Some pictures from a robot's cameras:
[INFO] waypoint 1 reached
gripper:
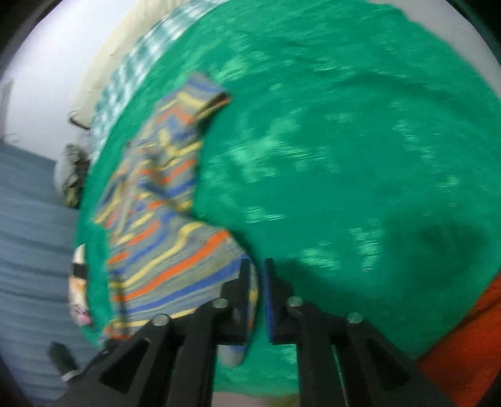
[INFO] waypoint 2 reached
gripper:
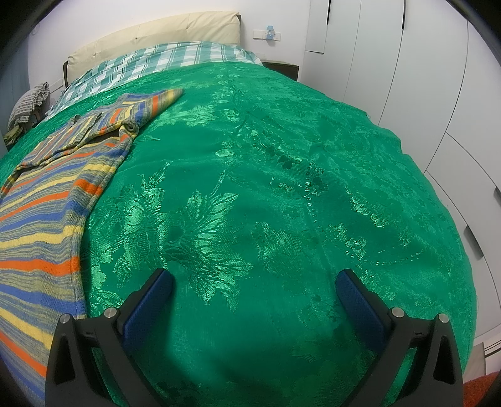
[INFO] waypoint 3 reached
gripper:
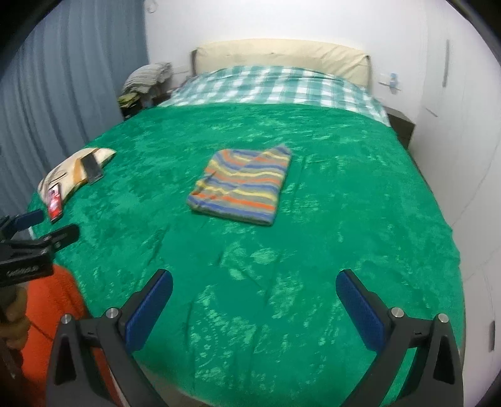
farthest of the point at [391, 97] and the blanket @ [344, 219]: The point at [391, 97]
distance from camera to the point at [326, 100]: 100.3 centimetres
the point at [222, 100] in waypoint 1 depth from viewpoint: 22.8 centimetres
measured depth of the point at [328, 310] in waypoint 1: 11.8 centimetres
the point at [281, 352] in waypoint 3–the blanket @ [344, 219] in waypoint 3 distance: 28.5 centimetres
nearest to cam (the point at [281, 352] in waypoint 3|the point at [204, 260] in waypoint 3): The point at [281, 352] in waypoint 3
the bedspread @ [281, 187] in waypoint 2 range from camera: 13.7 centimetres
